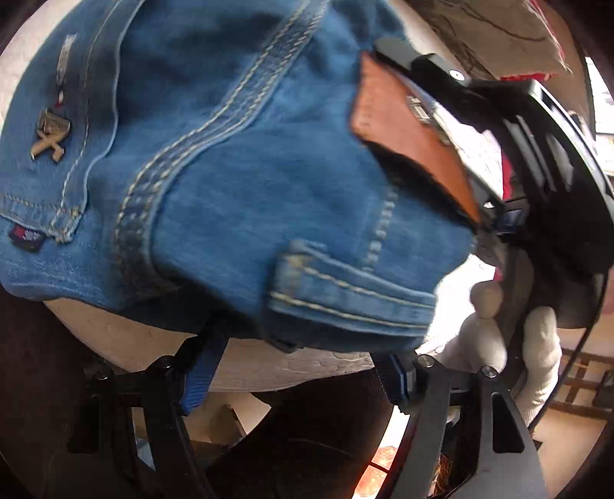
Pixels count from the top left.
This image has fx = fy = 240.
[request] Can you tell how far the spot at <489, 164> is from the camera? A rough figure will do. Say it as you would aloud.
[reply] twenty-nine centimetres
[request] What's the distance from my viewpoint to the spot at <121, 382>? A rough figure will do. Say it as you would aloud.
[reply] six centimetres
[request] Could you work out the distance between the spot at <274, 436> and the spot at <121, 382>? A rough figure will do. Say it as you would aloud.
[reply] twenty-one centimetres
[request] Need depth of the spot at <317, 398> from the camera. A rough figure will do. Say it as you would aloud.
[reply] twenty-two centimetres
